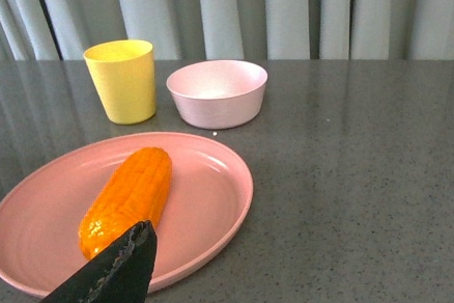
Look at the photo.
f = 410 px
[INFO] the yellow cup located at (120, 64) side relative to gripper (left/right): Left
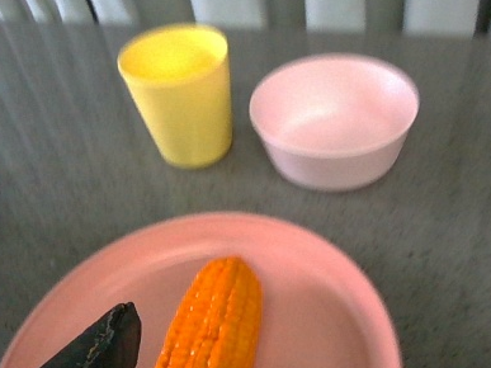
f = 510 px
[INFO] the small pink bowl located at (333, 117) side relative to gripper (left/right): Right
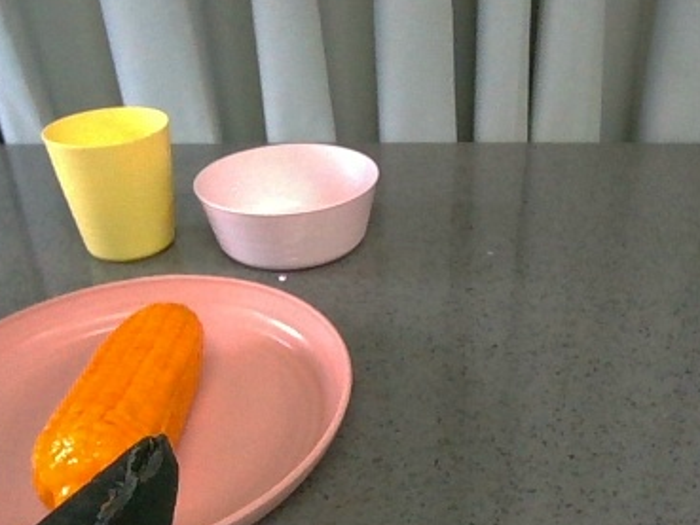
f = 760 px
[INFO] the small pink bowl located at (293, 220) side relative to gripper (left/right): Left
